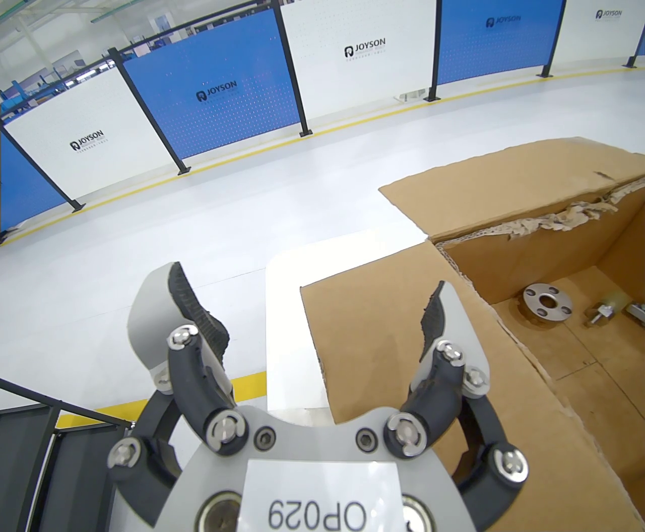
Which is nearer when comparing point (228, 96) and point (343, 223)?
point (343, 223)

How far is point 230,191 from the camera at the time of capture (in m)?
2.03

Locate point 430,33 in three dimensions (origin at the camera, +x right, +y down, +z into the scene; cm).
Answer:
(110.1, -222.7, 209.2)

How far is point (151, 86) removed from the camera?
6.608ft

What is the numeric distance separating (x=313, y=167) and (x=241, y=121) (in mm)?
1001

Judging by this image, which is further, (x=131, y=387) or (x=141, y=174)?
(x=141, y=174)

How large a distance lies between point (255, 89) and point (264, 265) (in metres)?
1.85

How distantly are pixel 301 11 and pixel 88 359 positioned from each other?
2.93 m

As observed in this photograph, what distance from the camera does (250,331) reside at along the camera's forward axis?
1152mm

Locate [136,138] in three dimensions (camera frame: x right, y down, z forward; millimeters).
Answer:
(-1726, -1302, 2261)

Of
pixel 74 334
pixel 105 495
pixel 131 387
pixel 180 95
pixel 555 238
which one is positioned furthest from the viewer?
pixel 180 95

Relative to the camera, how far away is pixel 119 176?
2.46 meters

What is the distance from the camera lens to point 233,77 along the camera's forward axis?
208.6 cm

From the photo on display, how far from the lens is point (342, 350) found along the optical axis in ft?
0.56

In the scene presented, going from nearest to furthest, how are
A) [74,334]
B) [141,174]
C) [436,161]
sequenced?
[74,334], [436,161], [141,174]

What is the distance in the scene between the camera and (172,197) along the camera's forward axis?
217.5 cm

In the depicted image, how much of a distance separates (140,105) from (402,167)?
7.832 feet

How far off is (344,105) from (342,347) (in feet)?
9.40

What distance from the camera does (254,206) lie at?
1802 mm

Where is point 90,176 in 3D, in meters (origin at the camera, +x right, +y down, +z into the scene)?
(-2.338, -1.000, 2.393)

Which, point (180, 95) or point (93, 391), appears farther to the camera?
point (180, 95)

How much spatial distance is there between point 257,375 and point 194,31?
2655mm

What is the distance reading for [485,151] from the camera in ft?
5.55
